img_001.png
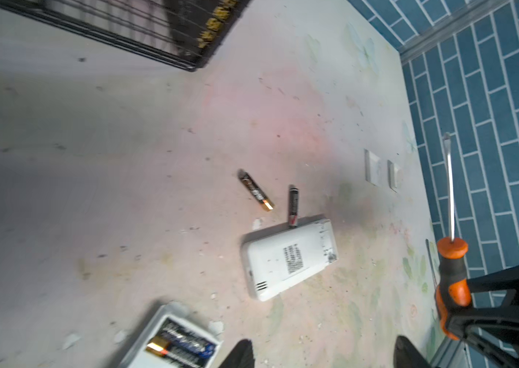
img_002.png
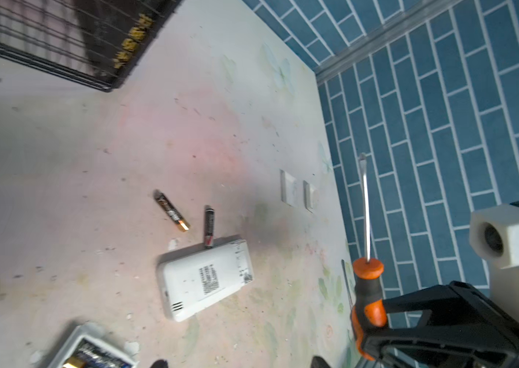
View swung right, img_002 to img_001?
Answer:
no
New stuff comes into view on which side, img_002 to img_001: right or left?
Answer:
left
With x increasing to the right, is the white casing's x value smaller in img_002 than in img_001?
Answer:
yes
